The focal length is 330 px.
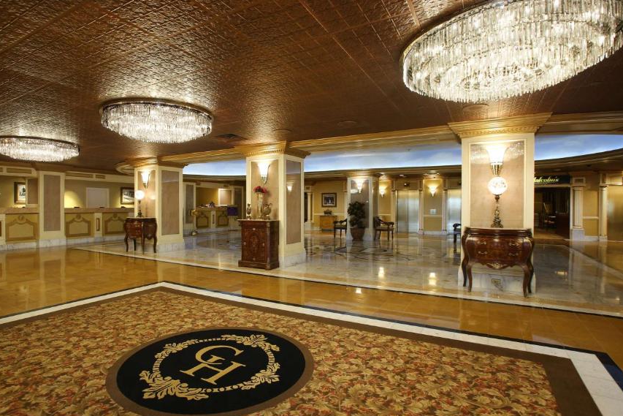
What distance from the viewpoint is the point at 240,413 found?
81.4 inches

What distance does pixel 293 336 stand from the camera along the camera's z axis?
334 centimetres

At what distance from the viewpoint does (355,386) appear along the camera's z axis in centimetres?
244

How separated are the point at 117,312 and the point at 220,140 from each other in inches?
165

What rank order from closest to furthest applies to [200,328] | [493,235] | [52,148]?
[200,328]
[493,235]
[52,148]

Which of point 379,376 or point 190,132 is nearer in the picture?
point 379,376

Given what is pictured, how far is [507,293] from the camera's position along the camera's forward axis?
529 centimetres

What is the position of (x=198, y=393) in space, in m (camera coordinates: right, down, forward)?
(-0.80, 1.30, 2.27)

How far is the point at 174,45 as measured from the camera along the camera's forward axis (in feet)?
9.44

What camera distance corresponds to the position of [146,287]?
528 centimetres

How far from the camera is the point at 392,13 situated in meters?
2.53

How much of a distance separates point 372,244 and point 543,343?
26.9 ft

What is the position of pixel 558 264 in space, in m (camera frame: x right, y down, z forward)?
(5.56, 1.28, 8.00)

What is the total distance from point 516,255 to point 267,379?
415 centimetres

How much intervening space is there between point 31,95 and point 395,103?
470cm

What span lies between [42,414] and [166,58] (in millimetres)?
2975

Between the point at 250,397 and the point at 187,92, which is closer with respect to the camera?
the point at 250,397

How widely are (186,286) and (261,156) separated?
337 cm

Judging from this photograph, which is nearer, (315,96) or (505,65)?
(505,65)

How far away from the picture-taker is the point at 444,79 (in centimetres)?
305

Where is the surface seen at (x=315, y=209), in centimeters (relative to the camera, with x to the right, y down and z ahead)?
(14, 9, 1789)

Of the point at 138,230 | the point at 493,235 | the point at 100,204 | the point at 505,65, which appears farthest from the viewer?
the point at 100,204

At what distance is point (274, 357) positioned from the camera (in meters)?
2.85
